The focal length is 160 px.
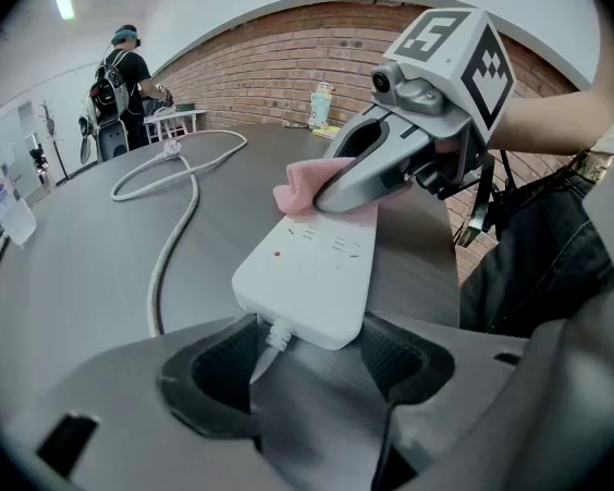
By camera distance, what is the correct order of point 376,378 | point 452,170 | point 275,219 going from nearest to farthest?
point 376,378 → point 452,170 → point 275,219

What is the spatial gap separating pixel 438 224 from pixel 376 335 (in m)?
0.27

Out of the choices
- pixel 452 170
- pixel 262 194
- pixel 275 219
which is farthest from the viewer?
pixel 262 194

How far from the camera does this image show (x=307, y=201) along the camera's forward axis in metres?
0.14

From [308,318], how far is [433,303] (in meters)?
0.13

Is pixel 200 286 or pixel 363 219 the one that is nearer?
pixel 200 286

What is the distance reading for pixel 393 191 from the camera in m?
0.12

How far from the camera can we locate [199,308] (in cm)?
10.6

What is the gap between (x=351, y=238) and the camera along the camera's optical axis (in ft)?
0.45

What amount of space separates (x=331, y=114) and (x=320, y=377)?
980mm

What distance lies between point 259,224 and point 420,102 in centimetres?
17.9

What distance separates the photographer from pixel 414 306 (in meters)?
0.13

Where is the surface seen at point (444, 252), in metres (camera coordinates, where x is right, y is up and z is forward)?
(0.191, -0.011, 0.189)

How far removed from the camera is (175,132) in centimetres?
120.0

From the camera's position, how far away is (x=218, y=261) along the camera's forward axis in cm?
13.6

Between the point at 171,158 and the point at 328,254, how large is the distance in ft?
1.30

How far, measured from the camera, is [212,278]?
0.407 ft

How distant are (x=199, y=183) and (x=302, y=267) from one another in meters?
0.23

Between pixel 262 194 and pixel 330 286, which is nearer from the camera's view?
pixel 330 286

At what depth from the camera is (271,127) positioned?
23.79 inches

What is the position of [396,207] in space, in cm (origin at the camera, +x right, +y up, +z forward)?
(15.2, 6.3, 25.3)

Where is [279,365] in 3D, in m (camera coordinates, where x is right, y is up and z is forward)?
(-0.017, -0.075, 0.090)
